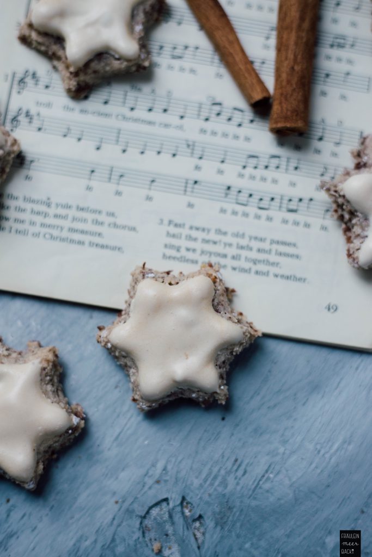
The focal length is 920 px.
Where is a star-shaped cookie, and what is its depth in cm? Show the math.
Position in the image: (177, 336)
Edges: (139, 408), (215, 268)
Size in the image = √((215 − 139)² + (408 − 268)²) = 159 px
Actual size ≈ 5.0 cm
Depth = focal length × actual size / size in the image = 920 × 5.0 / 159 = 28.9 cm
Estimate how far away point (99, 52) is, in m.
0.294
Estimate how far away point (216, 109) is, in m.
0.304
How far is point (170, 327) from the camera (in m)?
0.289
